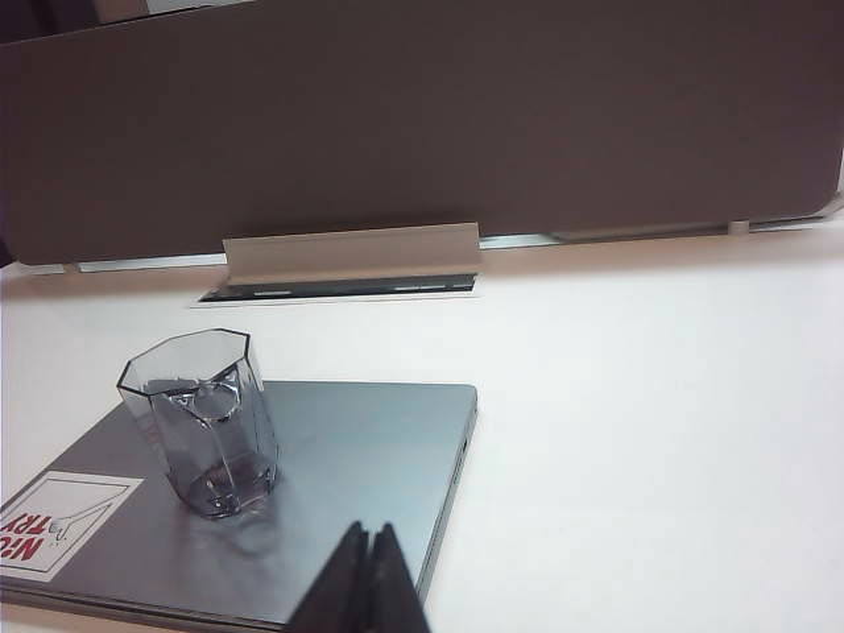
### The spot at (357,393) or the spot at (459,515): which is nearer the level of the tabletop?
spot at (459,515)

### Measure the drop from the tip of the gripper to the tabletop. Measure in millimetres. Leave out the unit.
217

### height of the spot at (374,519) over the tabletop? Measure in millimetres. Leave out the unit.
19

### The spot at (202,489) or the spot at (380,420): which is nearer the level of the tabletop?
spot at (380,420)

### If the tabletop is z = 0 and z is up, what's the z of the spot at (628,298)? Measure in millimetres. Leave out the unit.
0

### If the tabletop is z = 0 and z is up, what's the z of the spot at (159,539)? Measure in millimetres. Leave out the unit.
19

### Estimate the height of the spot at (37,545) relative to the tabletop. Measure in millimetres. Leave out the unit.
20

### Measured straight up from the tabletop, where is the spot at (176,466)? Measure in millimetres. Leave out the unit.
67

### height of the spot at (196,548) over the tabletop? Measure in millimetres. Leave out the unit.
19

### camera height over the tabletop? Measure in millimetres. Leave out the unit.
290

